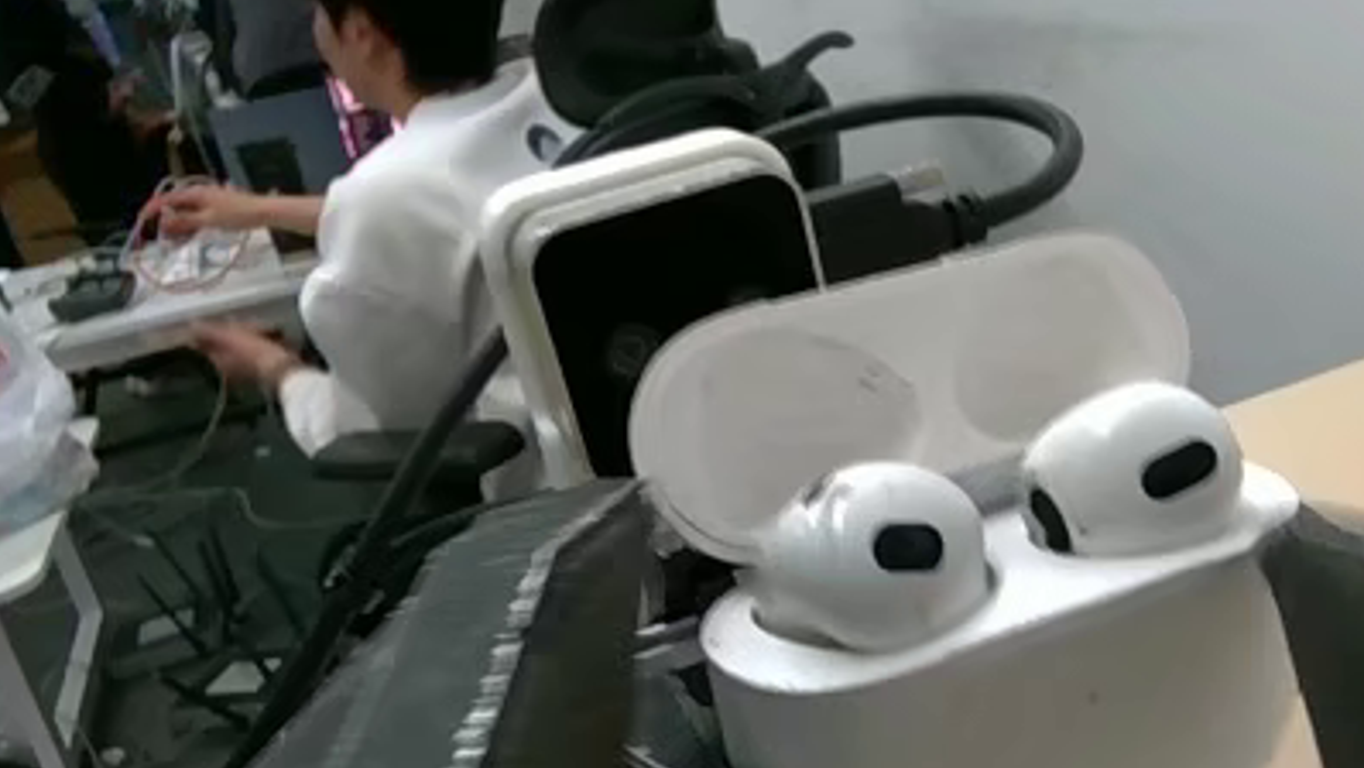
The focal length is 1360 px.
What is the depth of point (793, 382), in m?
0.130
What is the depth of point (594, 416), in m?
0.201
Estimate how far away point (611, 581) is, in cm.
8.4
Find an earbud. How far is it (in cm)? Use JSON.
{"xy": [1136, 474], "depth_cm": 11.4}
